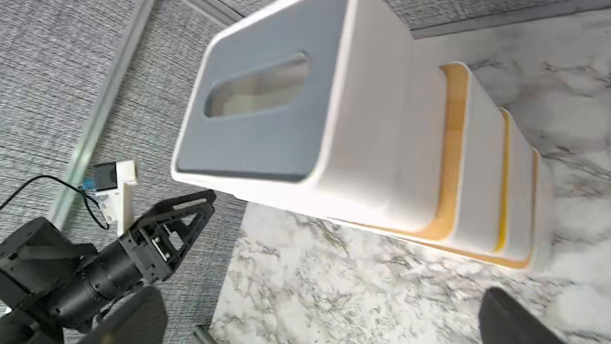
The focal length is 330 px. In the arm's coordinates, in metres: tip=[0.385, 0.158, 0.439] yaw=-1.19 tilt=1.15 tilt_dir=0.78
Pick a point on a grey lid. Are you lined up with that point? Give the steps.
Grey lid: at (258, 138)
Going straight down, the gripper lands at: (574, 329)
Offset right in the image ~ -0.073 m
Offset up in the image ~ 0.087 m
Image right, in the arm's axes = (cos(yaw), sin(yaw)) = (cos(-1.19), sin(-1.19)) = (0.372, -0.928)
Image up, in the arm's axes = (-sin(yaw), cos(yaw)) = (0.928, 0.372)
Move = offset right * image right + offset up * image up = -0.073 * (0.372, -0.928) + 0.087 * (0.928, 0.372) = (0.054, 0.100) m
Target = tip + move = (0.385, 0.158) + (0.054, 0.100) = (0.439, 0.258) m
Distance to move = sqrt(0.054**2 + 0.100**2) = 0.114 m
Lined up (within 0.02 m)? 0.114 >= 0.02, so no
